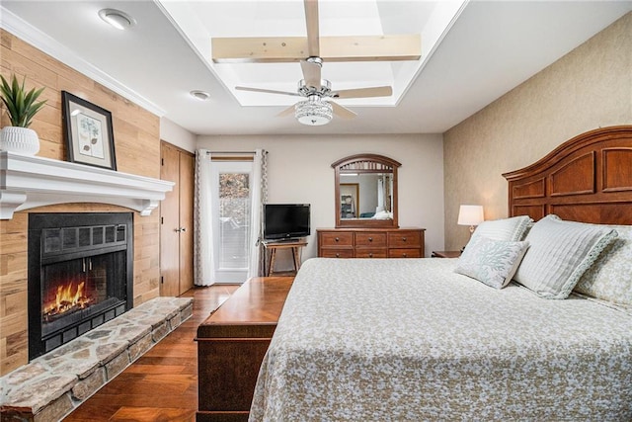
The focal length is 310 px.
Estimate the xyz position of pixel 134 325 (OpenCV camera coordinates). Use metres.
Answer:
(-1.61, 1.02, 2.73)

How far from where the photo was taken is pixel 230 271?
5.13 metres

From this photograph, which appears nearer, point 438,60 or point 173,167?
point 438,60

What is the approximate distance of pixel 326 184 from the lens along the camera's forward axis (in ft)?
16.5

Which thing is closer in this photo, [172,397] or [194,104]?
[172,397]

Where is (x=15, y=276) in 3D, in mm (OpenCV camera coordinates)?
(-1934, 419, 1980)

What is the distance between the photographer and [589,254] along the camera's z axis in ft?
5.22

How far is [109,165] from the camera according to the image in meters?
2.82

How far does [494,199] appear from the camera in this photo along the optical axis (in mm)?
3510

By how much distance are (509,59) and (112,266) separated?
13.2ft

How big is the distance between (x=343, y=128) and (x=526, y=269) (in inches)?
130

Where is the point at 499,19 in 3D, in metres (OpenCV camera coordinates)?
(1.18, -1.24, 1.99)

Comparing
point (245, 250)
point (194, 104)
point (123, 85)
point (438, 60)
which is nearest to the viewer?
point (438, 60)

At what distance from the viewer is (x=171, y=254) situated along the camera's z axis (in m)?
4.24

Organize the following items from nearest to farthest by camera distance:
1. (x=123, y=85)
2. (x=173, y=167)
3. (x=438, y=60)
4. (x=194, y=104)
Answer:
(x=438, y=60) → (x=123, y=85) → (x=194, y=104) → (x=173, y=167)

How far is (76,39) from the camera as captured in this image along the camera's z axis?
2.17 meters

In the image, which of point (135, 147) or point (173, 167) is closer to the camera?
point (135, 147)

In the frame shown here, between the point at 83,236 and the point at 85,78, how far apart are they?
133cm

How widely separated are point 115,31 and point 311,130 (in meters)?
3.01

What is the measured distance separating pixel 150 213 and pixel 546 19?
3.97 metres

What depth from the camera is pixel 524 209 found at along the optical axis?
2.88 metres

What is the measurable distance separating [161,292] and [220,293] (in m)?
0.82

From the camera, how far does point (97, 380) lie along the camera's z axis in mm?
2074
